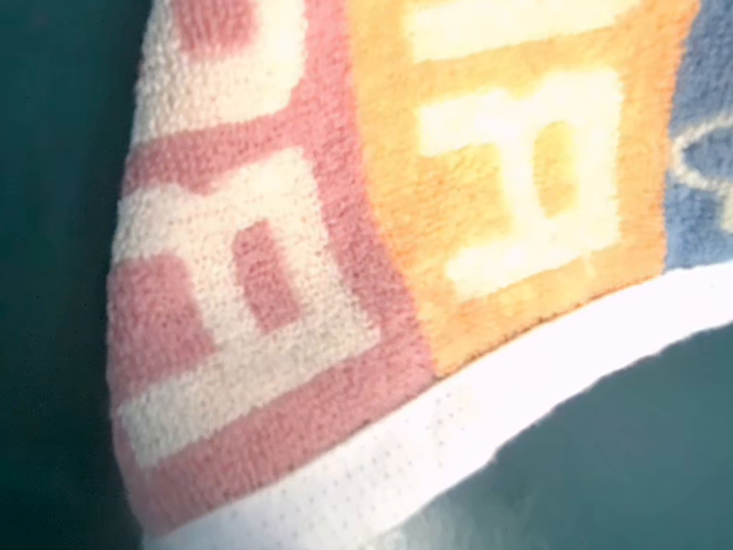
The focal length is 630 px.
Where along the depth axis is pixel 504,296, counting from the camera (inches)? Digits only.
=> 4.4
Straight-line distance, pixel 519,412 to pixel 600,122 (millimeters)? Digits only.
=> 47
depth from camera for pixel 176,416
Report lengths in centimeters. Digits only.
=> 8.8
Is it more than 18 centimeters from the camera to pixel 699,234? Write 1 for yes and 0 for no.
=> 0
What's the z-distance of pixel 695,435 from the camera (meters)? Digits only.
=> 0.156
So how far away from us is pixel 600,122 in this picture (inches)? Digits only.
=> 4.4
